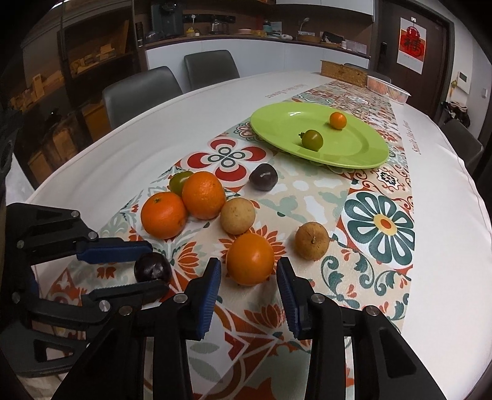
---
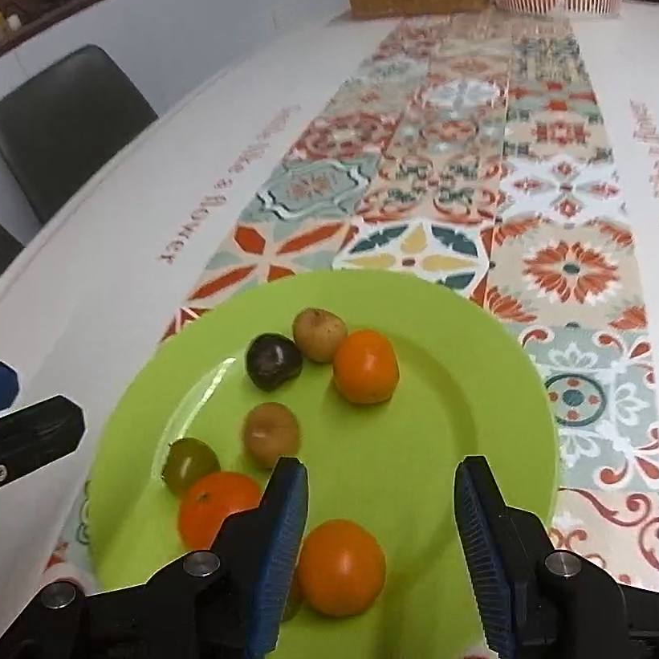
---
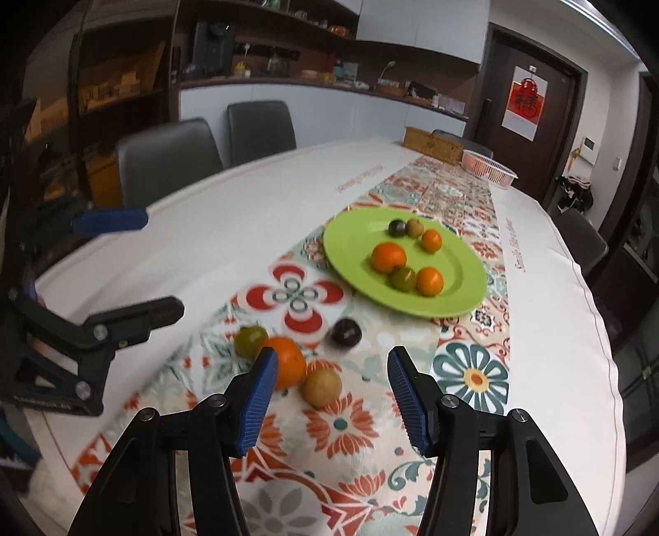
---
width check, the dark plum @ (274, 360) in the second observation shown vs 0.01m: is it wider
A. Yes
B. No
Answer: A. Yes
